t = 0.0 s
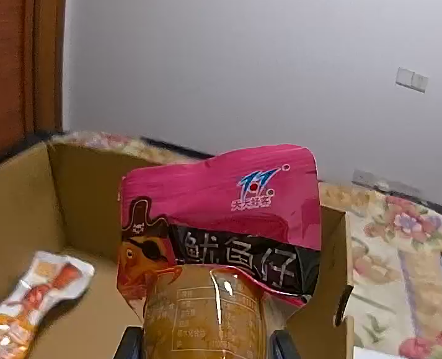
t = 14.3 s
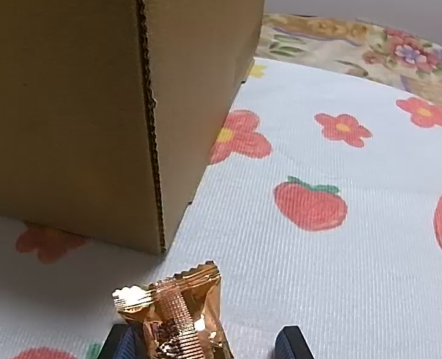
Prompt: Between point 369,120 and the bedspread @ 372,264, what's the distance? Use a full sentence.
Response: As the crow flies, point 369,120 to the bedspread @ 372,264 is 0.12 m.

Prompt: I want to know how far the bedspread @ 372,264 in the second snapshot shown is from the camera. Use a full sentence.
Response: The depth of the bedspread @ 372,264 in the second snapshot shown is 0.15 m.

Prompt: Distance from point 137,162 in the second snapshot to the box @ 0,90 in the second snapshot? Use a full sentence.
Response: In the real scene, the box @ 0,90 in the second snapshot and point 137,162 in the second snapshot are separated by 0.05 m, point to point.

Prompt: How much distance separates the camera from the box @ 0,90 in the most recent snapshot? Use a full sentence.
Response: The distance between the lens and the box @ 0,90 in the most recent snapshot is 0.10 m.

